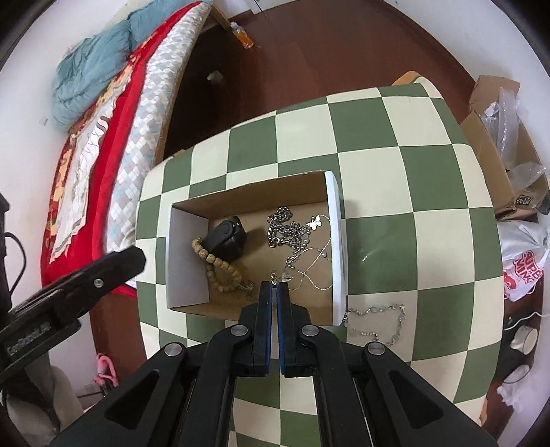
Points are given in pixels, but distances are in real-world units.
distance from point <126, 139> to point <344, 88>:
0.822 meters.
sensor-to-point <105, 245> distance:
0.357 meters.
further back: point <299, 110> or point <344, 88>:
Point <344, 88>.
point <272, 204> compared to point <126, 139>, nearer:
Point <272, 204>.
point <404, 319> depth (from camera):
0.171 meters.
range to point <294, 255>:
0.230 meters.
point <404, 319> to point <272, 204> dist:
0.189 meters.
